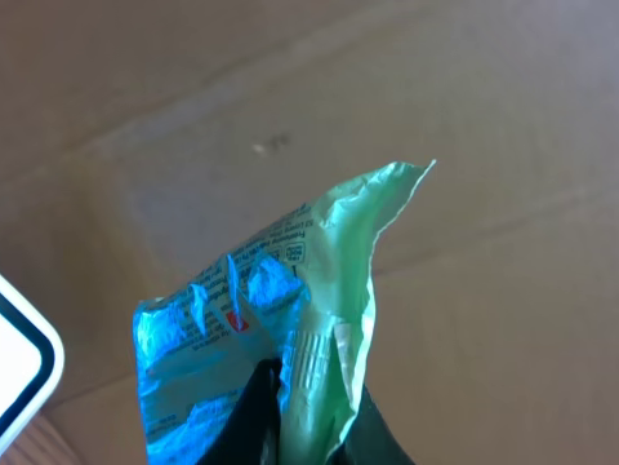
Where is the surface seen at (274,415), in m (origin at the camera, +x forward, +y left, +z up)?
(0.071, 0.006, -0.031)

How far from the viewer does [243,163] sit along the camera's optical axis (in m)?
0.245

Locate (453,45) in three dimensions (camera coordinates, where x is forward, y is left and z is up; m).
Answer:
(0.219, -0.076, 0.098)

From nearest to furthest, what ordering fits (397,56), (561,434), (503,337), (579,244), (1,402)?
(1,402) < (397,56) < (579,244) < (503,337) < (561,434)

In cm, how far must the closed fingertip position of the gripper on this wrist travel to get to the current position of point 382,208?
4.3

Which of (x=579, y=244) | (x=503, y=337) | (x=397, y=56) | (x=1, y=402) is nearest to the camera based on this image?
(x=1, y=402)

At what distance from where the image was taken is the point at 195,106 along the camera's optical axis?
0.775 ft

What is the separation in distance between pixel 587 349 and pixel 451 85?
192mm

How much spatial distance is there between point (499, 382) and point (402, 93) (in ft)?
0.659

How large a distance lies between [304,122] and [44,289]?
0.205 m

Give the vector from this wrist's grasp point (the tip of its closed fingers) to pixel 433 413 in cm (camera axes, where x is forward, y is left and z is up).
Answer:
(19.8, -8.8, -9.3)

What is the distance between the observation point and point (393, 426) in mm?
299

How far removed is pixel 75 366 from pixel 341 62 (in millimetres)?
272

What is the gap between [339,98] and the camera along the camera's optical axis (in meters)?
0.231

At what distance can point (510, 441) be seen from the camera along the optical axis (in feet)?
0.974

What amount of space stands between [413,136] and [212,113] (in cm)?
11.4

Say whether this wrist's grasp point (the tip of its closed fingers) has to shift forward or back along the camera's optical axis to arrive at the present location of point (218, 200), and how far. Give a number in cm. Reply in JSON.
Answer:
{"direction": "forward", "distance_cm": 15.8}

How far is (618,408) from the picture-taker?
0.931ft

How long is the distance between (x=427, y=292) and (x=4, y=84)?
28.1 cm

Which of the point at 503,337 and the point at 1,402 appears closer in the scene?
the point at 1,402

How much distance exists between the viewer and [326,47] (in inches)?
8.77

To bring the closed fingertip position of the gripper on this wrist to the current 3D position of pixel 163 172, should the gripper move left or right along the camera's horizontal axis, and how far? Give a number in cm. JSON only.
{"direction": "left", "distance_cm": 8.7}

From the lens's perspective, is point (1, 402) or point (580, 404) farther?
point (580, 404)

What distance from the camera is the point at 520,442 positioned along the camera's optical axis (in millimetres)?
297

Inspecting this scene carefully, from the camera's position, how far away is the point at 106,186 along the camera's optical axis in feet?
0.833

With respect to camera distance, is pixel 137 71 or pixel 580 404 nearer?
pixel 137 71

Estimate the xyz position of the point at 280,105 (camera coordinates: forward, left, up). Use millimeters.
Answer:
(233, 16, 71)
